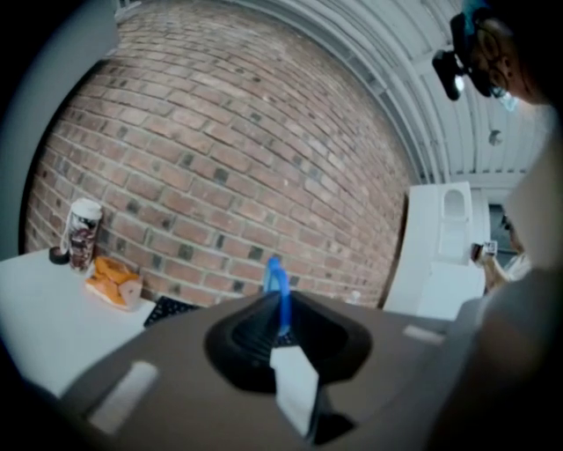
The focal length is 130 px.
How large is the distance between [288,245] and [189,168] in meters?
0.377

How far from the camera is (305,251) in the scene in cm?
48.0

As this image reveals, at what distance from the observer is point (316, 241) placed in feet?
1.640

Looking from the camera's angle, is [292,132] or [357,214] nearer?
[292,132]

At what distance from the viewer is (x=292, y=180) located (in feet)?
1.437

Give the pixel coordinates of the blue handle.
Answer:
(276, 280)

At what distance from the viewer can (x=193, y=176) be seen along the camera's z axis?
0.304m

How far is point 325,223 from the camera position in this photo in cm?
51.5

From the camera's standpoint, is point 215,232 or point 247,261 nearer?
point 215,232

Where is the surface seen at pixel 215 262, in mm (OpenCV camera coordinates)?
(-187, 103, 344)

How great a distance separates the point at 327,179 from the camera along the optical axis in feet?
1.672

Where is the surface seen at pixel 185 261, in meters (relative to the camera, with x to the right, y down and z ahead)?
(-0.263, 0.096, 0.306)

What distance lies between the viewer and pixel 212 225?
1.102ft

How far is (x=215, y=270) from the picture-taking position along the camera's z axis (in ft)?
1.125

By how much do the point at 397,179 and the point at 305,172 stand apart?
3.298 feet

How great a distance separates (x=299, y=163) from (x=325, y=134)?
22.0 centimetres

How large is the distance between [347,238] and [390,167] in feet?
2.507

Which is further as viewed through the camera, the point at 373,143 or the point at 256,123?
the point at 373,143
